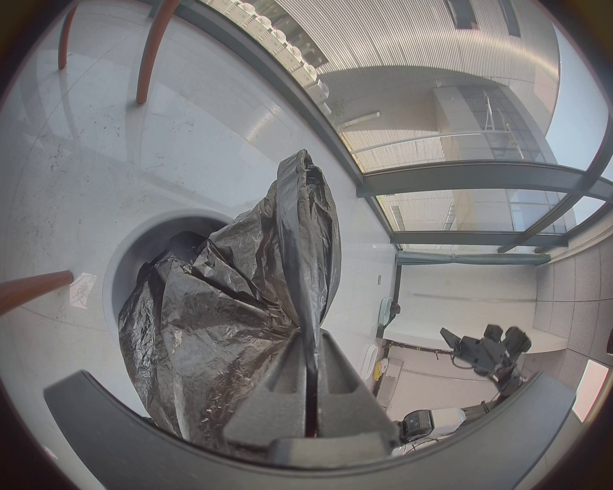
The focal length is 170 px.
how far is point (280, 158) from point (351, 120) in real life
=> around 19.2 inches
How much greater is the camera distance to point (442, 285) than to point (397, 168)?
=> around 47.9 inches
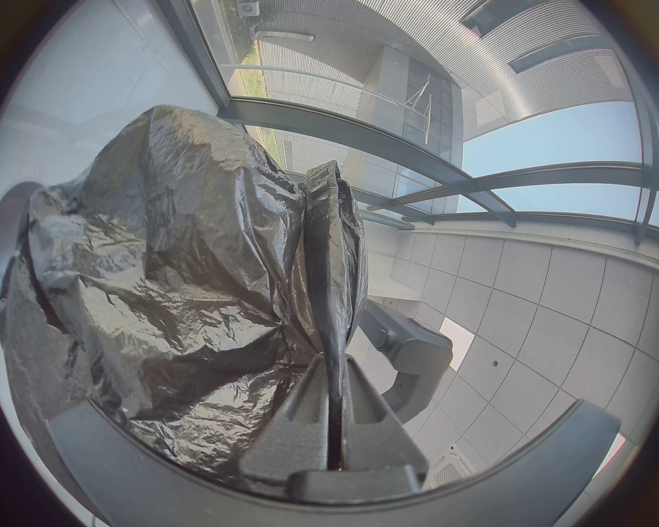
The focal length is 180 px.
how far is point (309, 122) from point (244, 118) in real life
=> around 15.5 inches
